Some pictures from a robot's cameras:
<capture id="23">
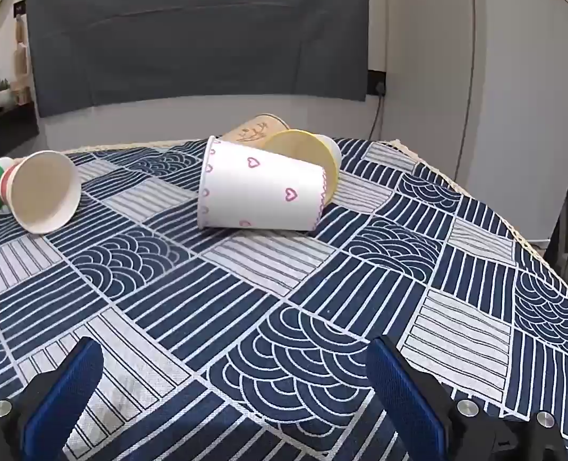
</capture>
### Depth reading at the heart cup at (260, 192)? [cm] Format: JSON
{"value_cm": 22.9}

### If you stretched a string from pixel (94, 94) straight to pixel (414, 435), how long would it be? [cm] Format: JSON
{"value_cm": 117.7}

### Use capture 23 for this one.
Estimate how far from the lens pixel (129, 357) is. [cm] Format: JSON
{"value_cm": 14.6}

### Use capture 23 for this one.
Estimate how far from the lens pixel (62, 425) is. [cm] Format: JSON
{"value_cm": 6.1}

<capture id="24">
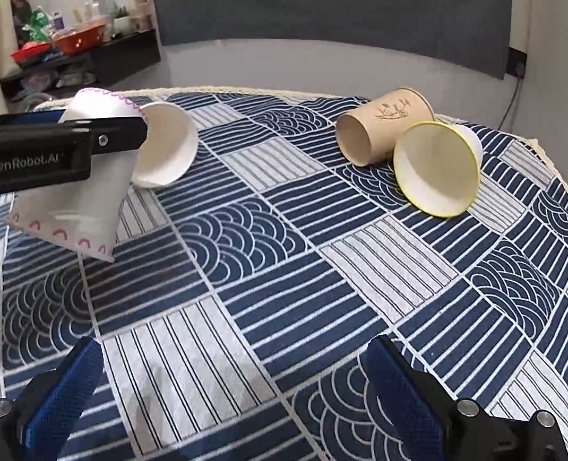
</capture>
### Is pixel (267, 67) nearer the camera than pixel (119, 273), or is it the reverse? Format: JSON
{"value": "pixel (119, 273)"}

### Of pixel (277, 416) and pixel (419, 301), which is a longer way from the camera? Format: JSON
{"value": "pixel (419, 301)"}

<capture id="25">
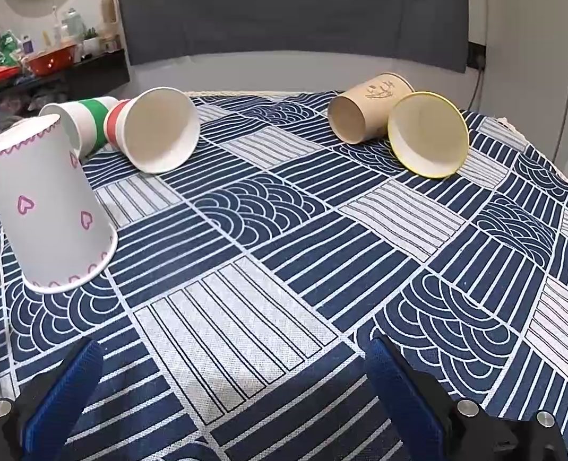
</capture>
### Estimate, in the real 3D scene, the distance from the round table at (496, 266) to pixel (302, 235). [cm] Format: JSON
{"value_cm": 13.2}

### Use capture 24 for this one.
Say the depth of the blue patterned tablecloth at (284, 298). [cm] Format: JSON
{"value_cm": 18.6}

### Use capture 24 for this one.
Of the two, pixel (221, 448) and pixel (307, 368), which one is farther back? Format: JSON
{"value": "pixel (307, 368)"}

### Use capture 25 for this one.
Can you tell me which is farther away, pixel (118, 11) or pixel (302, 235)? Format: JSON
{"value": "pixel (118, 11)"}

